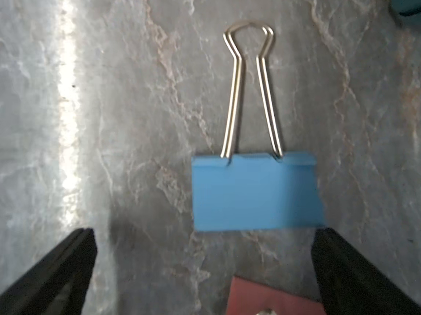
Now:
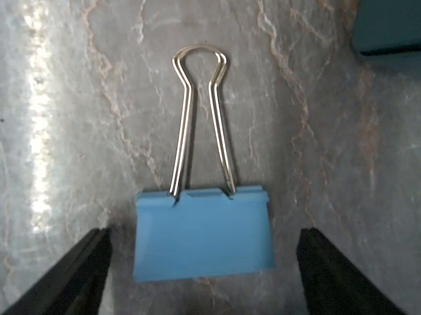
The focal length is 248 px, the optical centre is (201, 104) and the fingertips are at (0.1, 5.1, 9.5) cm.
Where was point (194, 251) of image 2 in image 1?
[247, 203]
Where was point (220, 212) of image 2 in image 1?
[268, 173]
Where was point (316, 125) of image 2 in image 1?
[358, 88]
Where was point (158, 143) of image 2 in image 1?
[208, 106]
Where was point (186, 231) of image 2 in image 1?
[238, 186]
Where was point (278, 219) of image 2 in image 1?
[323, 180]
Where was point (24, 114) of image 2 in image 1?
[92, 81]
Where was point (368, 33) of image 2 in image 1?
out of view
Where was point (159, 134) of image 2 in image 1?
[210, 97]
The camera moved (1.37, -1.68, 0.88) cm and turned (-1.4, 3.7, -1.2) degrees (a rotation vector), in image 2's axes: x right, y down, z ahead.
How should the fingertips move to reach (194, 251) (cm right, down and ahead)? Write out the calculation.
Same point in image 1: (247, 203)
Lens distortion: small
Without the rotation = (247, 203) rotated by (1.4, -3.7, 1.2) degrees = (228, 196)
Disparity in y = 196 - 251 = -55 px
Pixels from centre = 196 - 104 = 92 px
Depth = (focal length · move down - pixels from centre · move ahead) / disparity = (248 · (-1.68) - 92 · 0.88) / (-55) = (-416.64 - 80.96) / (-55) = -497.6 / (-55) = 9.0 cm
Right of the camera ≈ -0.2 cm
Down from the camera ≈ 5.0 cm
Offset = (right, down, depth) - fingertips = (-0.2, 5.0, 9.0) - (0.1, 5.1, 9.5) = (-0.3, -0.1, -0.5) cm
Between the fingers? yes
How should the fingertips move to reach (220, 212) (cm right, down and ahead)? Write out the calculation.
Same point in image 1: (268, 173)
Lens distortion: small
Without the rotation = (268, 173) rotated by (1.4, -3.7, 1.2) degrees = (249, 167)
Disparity in y = 167 - 212 = -45 px
Pixels from centre = 167 - 104 = 63 px
Depth = (focal length · move down - pixels from centre · move ahead) / disparity = (248 · (-1.68) - 63 · 0.88) / (-45) = (-416.64 - 55.44) / (-45) = -472.08 / (-45) = 10.5 cm
Right of the camera ≈ 0.8 cm
Down from the camera ≈ 4.3 cm
Offset = (right, down, depth) - fingertips = (0.8, 4.3, 10.5) - (0.1, 5.1, 9.5) = (0.7, -0.8, 1.0) cm
Between the fingers? maybe
